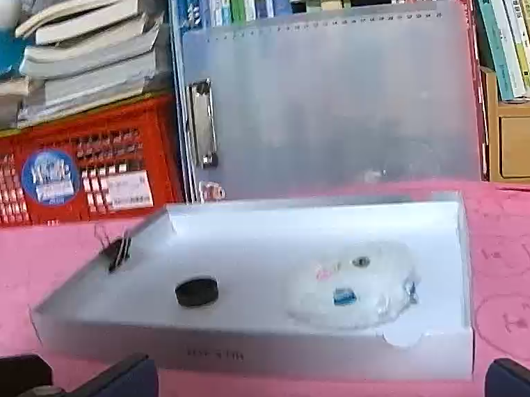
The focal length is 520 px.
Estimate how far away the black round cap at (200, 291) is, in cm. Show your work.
Actual span ≈ 3.3 cm
Edges: (175, 296), (218, 288)
Span in the image = √((218 − 175)² + (296 − 288)²) = 44 px
Depth = focal length × actual span / span in the image = 520 × 3.3 / 44 = 39.0 cm
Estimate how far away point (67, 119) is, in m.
0.571
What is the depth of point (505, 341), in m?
0.298
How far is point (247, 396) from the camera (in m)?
0.277
